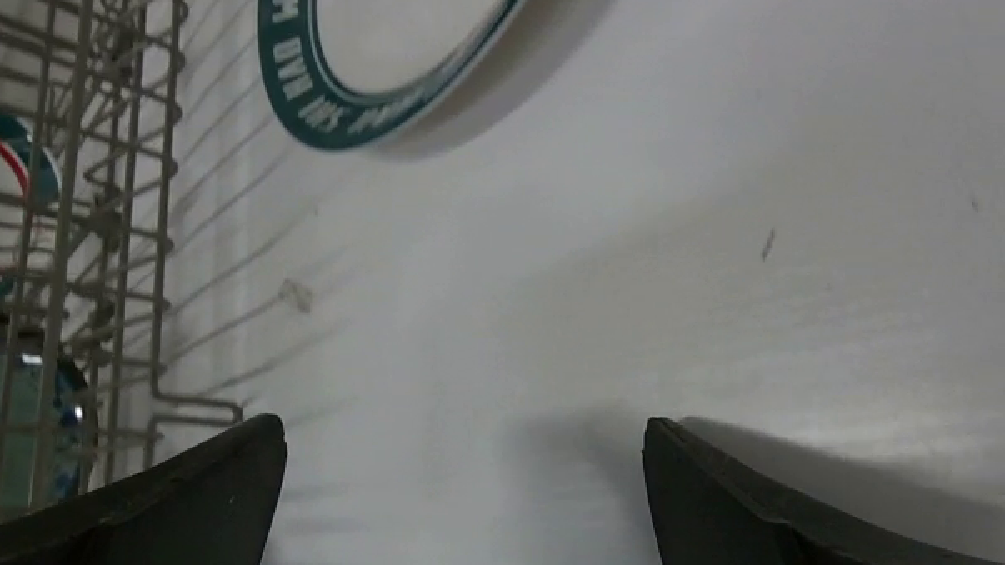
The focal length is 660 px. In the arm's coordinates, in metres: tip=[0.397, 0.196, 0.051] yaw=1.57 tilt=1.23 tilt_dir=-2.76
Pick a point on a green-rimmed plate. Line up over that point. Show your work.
Green-rimmed plate: at (404, 39)
Going straight down, the gripper lands at: (544, 439)
Error right in the image: about -0.057 m
Error up in the image: about 0.144 m
Image right, in the arm's axes = (cos(yaw), sin(yaw)) = (cos(1.57), sin(1.57)) = (0.001, 1.000)
Image up, in the arm's axes = (-sin(yaw), cos(yaw)) = (-1.000, 0.001)
Move = error right * image right + error up * image up = -0.057 * (0.001, 1.000) + 0.144 * (-1.000, 0.001) = (-0.144, -0.057) m
Target = tip + move = (0.397, 0.196) + (-0.144, -0.057) = (0.253, 0.139) m
Distance to move = sqrt((-0.144)^2 + (-0.057)^2) = 0.155 m
Already lined up (within 0.02 m)? 0.155 >= 0.02, so no
